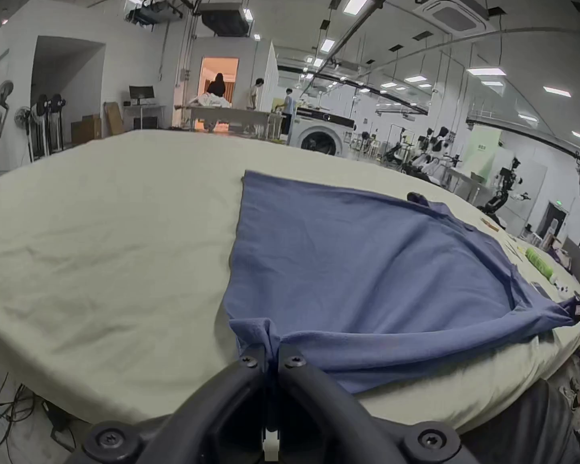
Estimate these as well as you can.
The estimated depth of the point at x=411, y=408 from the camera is 12 centimetres.
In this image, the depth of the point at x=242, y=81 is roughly 572 centimetres.
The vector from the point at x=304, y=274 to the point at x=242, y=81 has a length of 725 centimetres.
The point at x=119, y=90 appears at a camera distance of 371 centimetres.
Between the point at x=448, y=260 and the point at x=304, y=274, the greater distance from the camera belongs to the point at x=448, y=260.
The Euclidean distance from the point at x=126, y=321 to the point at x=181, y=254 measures 9 centimetres.
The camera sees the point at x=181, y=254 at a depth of 21 centimetres.
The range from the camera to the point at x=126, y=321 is 13 centimetres.
